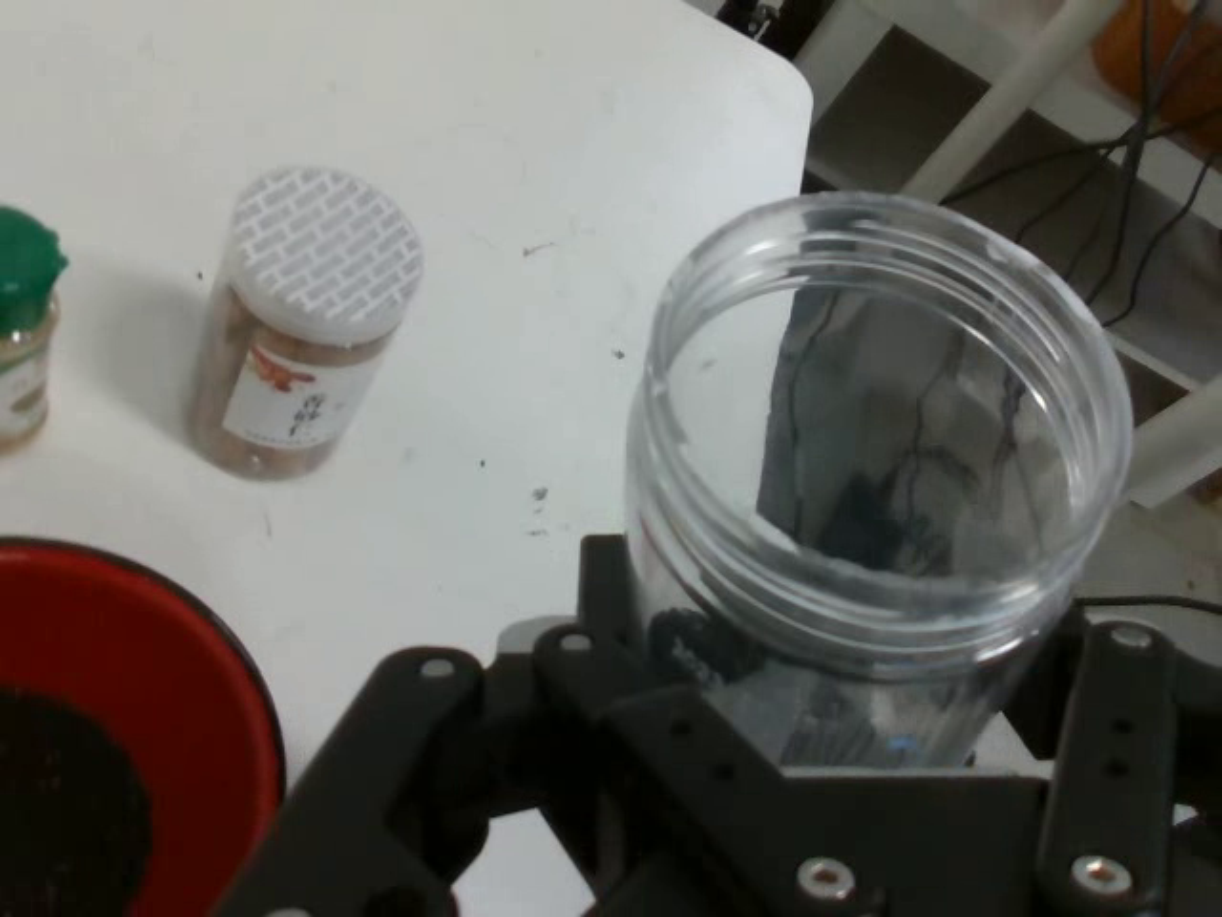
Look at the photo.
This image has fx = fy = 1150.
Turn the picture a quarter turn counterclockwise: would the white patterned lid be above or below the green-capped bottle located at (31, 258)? above
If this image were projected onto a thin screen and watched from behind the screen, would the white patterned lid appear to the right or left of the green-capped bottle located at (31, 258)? left
